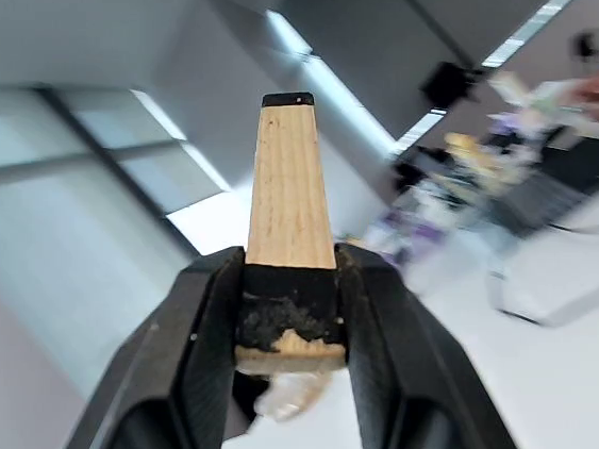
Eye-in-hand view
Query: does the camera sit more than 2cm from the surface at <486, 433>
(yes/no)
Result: yes
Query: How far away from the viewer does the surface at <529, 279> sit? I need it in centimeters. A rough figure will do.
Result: around 49cm
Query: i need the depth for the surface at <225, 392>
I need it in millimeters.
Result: around 74mm
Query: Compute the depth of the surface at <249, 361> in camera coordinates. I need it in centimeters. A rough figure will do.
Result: around 8cm
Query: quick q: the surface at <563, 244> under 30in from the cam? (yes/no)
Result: yes
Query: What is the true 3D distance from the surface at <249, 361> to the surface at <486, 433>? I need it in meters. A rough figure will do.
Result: around 0.05m
